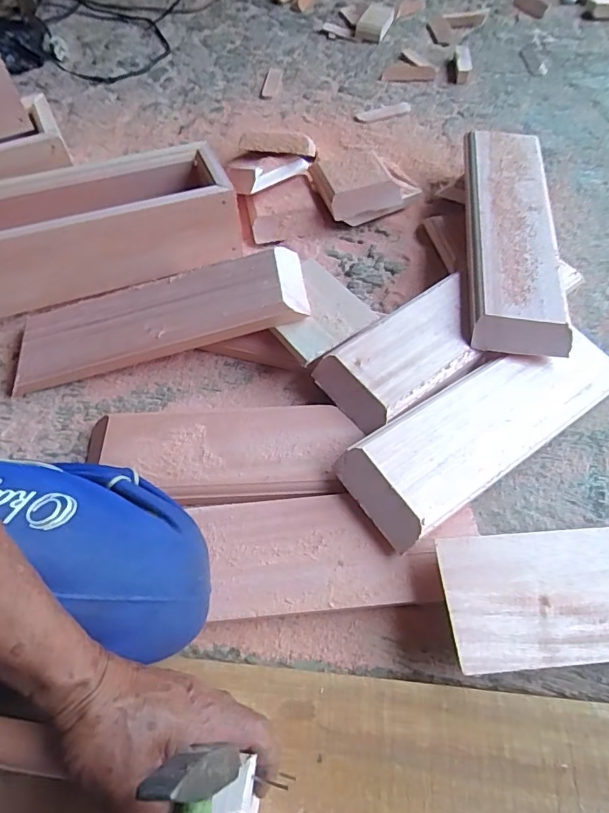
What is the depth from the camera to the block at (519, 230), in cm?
66.2
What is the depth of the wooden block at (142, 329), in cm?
63.1
